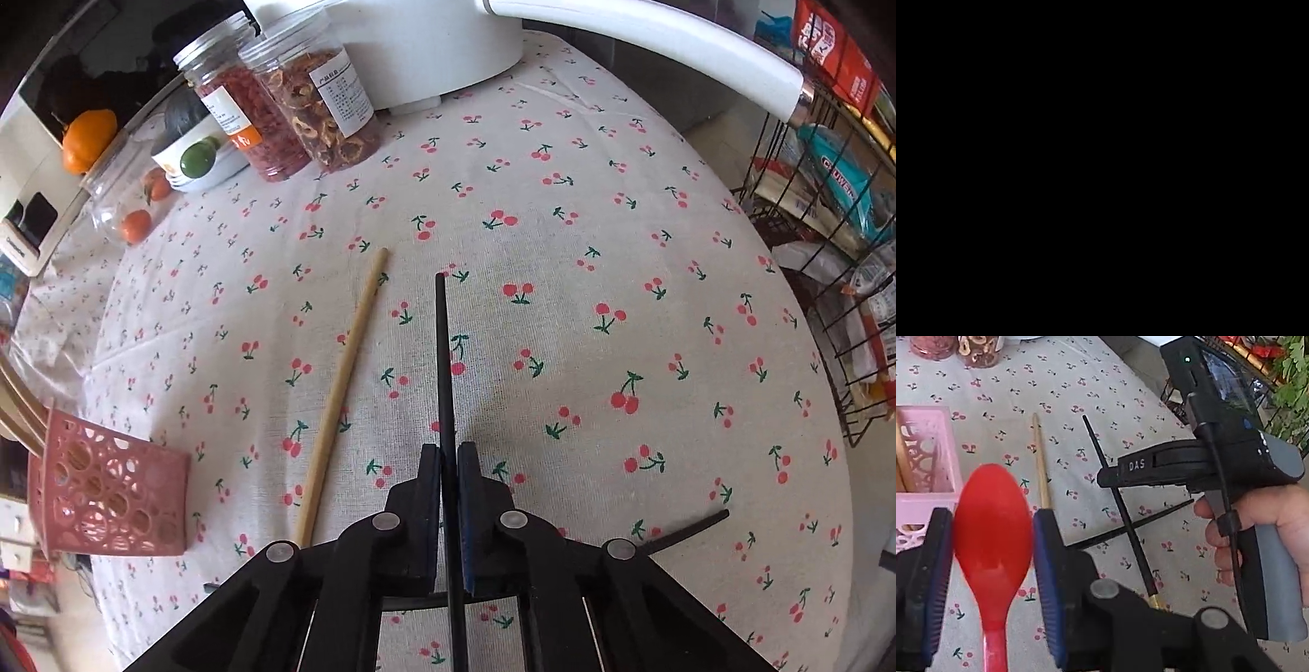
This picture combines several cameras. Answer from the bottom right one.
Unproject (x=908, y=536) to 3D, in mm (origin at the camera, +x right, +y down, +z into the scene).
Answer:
(-111, 23, 196)

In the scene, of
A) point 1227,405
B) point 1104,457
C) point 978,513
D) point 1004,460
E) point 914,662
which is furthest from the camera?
point 1104,457

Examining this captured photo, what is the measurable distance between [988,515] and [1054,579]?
0.042 m

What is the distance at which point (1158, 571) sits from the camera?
0.335m

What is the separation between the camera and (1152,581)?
322 mm

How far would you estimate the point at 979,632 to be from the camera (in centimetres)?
23.6

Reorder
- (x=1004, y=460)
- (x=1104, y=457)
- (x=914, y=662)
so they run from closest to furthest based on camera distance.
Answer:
(x=914, y=662) < (x=1004, y=460) < (x=1104, y=457)

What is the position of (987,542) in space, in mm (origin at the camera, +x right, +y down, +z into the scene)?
(-37, 13, 117)

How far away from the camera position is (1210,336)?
1.823ft

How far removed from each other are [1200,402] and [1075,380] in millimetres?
296

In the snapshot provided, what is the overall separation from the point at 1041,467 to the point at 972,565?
0.245 meters

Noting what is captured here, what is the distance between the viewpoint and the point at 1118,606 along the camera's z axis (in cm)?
8.2

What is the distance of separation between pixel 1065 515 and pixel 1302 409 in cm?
36.9

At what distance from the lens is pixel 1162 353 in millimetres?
247

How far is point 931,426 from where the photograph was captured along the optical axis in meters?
0.216

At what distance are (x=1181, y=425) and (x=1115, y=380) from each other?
11.7cm

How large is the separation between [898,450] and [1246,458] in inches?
8.13

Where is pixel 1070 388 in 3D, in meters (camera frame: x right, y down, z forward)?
(-0.038, -0.147, 0.460)

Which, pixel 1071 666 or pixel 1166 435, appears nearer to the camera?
pixel 1071 666

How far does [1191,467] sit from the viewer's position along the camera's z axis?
8.62 inches

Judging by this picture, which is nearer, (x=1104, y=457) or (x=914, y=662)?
(x=914, y=662)

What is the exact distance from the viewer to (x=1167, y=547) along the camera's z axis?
35.9cm

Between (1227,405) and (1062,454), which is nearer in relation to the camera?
(1227,405)
